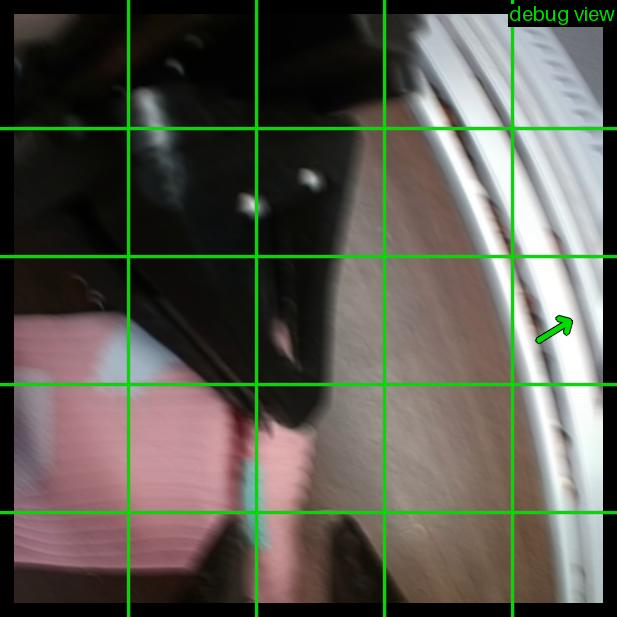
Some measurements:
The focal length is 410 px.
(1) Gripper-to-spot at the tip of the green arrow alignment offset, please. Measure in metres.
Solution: I'd say 0.121 m right and 0.025 m up.
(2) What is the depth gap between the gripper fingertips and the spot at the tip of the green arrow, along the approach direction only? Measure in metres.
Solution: The spot at the tip of the green arrow: 0.074 m.
